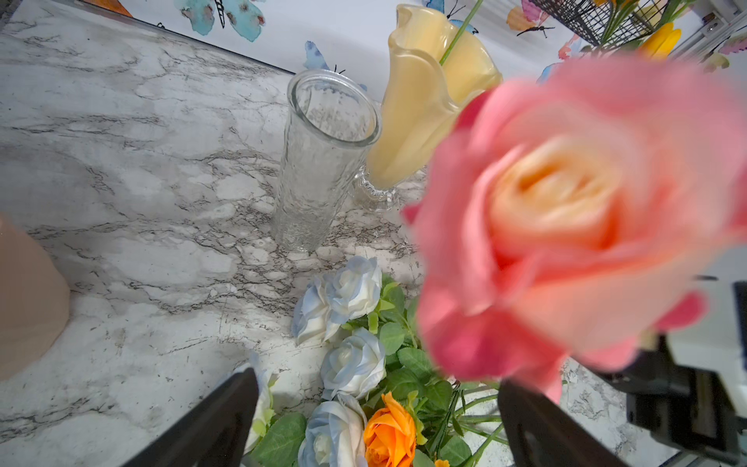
L/R of the orange rose @ (390, 433) w.r.t. gripper: right
vertical end effector jog to the orange rose @ (390, 433) in wrist frame: down: 15.6 cm
the orange rose @ (390, 433) distance along gripper axis: 6.8 cm
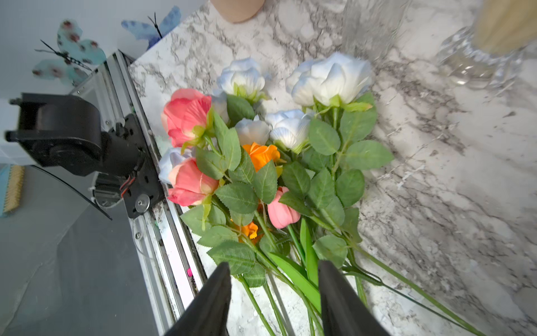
L/R of the pink tulip bud @ (284, 215) w.r.t. gripper: right
vertical end effector jog to the green stem @ (265, 286) in wrist frame: down: 15.5 cm
the leaf @ (232, 252) distance along gripper axis: 10.6 cm
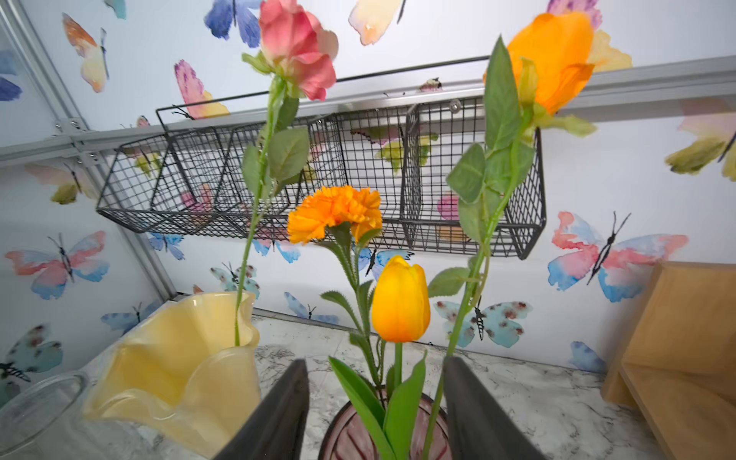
L/R of the leaf @ (499, 98) w.r.t. gripper: right
vertical end effector jog to the leaf @ (499, 98) in wrist frame: up: 8.4 cm
the leaf @ (499, 98) distance along gripper axis: 11.5 cm
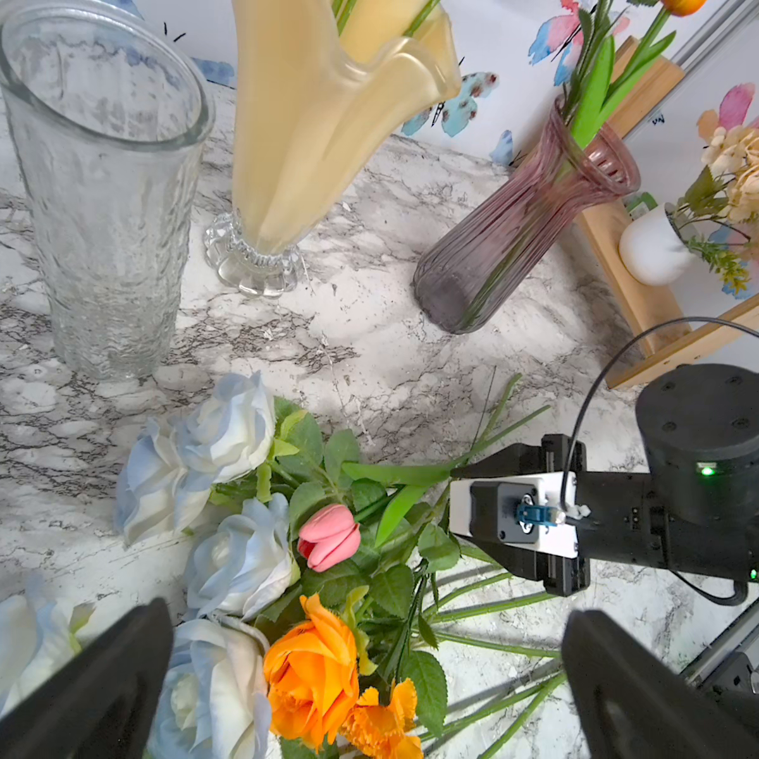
L/R of the pink tulip bud @ (328, 544) w.r.t. gripper: left
vertical end effector jog to the orange bloom @ (311, 673) in wrist frame: down: 13.3 cm
the purple vase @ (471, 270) distance along gripper axis: 35.4 cm
